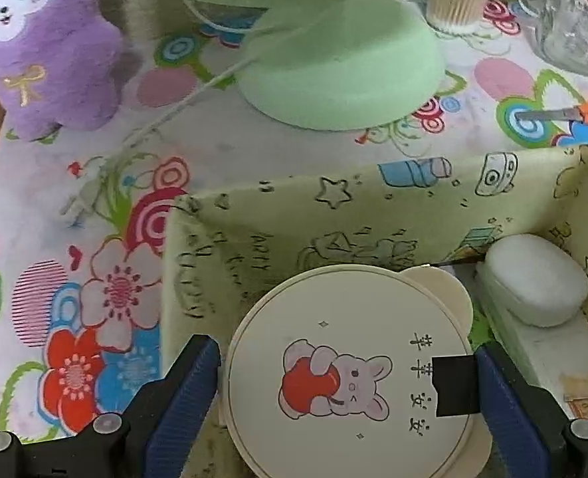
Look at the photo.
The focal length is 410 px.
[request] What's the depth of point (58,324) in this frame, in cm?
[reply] 24.4 cm.
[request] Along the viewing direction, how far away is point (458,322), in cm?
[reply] 11.2 cm.
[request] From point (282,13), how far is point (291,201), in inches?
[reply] 9.3 in.
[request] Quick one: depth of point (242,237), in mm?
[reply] 172 mm.
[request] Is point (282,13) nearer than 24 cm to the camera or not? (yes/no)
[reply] No.
